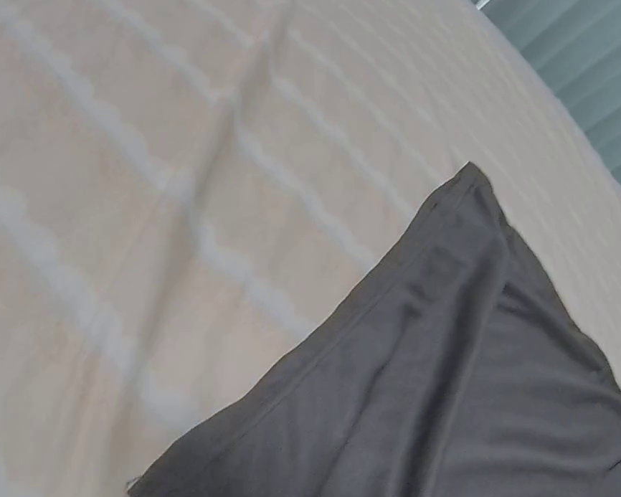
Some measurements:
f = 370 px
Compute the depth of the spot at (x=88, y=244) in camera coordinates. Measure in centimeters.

Around 17.2 cm.

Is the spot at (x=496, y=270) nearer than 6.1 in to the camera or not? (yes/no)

no

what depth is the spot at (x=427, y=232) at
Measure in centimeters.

Its depth is about 28.4 cm.

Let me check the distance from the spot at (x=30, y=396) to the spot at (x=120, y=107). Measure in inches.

Just about 6.7 in.

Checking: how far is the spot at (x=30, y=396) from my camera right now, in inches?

The spot at (x=30, y=396) sits about 5.0 in away.

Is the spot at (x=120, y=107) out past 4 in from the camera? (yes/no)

yes

